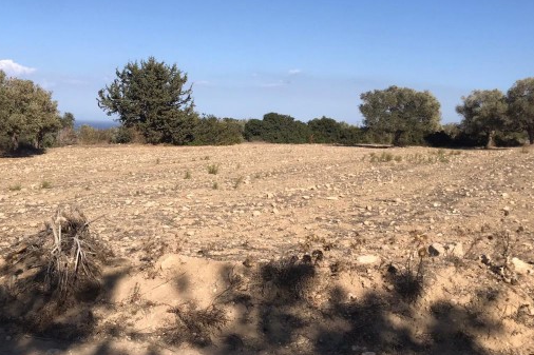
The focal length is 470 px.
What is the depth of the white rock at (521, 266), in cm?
491.4
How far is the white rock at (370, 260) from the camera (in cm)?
517.2
